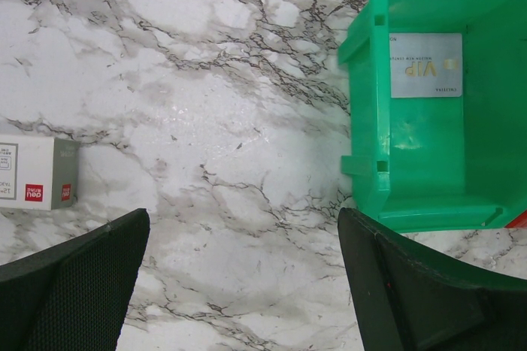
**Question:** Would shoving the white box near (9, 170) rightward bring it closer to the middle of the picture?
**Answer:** yes

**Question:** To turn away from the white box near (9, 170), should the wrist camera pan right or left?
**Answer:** right

